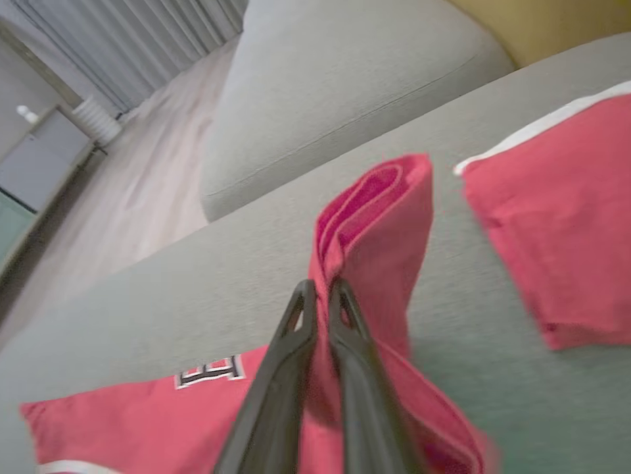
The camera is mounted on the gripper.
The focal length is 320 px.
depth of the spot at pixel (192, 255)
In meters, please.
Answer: ~0.387 m.
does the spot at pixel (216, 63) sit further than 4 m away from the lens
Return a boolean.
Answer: False
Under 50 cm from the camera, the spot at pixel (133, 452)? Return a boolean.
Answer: True
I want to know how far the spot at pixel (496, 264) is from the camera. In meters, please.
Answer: ~0.199 m.
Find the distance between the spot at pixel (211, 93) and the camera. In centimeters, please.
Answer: ~234.7 cm.
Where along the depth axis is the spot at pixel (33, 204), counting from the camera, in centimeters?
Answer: ~205.7 cm.
